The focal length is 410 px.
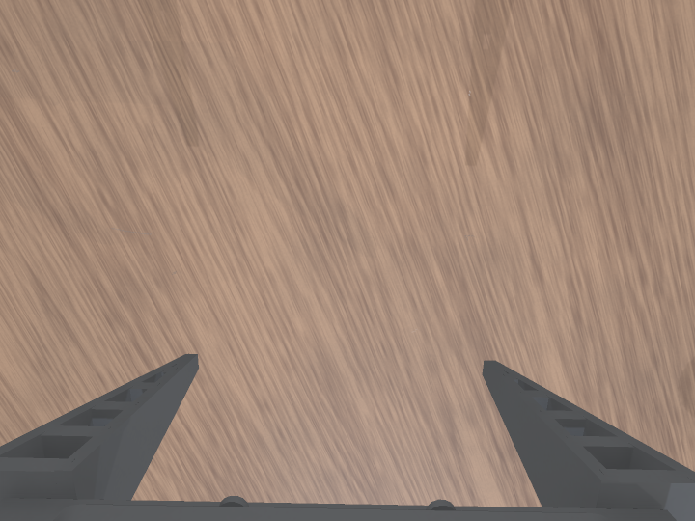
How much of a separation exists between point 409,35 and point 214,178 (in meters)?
0.09

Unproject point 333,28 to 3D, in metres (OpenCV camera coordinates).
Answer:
(-0.005, -0.081, 0.141)

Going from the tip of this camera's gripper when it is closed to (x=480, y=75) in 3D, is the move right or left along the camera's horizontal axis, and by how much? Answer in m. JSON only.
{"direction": "right", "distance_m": 0.049}

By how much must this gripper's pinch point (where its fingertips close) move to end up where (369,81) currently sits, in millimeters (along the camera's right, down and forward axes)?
(10, -98, 12)

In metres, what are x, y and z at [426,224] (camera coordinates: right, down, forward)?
(0.030, -0.014, 0.157)

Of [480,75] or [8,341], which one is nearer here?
[480,75]

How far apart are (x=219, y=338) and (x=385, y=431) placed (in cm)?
8.3

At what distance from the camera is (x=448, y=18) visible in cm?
14.0

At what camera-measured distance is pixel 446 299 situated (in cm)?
16.4

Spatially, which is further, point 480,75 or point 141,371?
point 141,371

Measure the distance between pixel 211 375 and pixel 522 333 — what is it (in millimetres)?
132

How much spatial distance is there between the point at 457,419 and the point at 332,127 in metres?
0.13

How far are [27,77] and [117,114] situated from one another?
0.03 meters

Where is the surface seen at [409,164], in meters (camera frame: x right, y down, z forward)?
(0.023, -0.036, 0.152)

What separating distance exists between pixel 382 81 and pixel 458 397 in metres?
0.13

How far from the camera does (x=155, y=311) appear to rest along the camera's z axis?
168 millimetres

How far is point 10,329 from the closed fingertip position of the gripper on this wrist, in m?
0.14

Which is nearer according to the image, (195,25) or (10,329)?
(195,25)

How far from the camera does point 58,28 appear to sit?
0.14 m

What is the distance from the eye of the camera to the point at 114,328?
0.17m

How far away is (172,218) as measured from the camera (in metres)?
0.16

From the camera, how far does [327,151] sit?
151 millimetres

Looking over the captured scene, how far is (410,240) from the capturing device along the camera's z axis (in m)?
0.16

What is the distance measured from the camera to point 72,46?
0.14 metres
